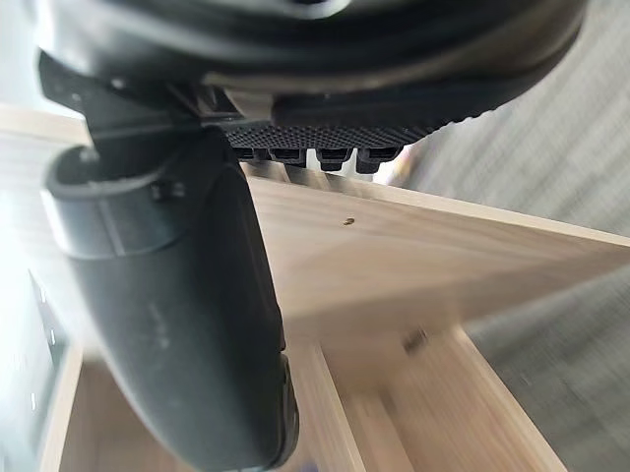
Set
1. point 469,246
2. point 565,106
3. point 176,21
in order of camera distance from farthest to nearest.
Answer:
point 565,106 → point 469,246 → point 176,21

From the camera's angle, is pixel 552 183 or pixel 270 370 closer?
pixel 270 370

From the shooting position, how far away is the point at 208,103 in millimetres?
55

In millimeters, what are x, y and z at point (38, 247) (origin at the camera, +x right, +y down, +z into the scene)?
(-186, 7, 192)

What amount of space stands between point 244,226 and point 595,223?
0.746 m

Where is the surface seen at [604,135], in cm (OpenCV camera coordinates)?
(56.0, -20.3, 57.8)

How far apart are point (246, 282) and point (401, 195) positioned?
11.7 cm

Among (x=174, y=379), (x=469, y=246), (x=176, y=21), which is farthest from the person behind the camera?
(x=469, y=246)

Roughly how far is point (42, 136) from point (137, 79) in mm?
118

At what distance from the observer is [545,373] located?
59.9cm

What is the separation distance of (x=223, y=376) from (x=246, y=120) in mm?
56

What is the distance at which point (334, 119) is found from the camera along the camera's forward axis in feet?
0.212

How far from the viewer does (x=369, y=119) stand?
6.5 centimetres

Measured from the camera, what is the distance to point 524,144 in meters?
0.720

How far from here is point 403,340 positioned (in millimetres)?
514

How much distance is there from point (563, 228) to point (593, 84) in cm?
60.4

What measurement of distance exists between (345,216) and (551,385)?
2.230ft

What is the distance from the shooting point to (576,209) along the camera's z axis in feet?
1.981

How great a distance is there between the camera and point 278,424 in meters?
0.085

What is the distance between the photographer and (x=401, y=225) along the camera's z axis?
20.6cm

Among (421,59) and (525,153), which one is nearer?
(421,59)

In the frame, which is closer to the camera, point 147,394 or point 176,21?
point 176,21

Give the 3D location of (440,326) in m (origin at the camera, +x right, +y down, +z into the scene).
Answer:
(0.201, 0.152, 0.501)
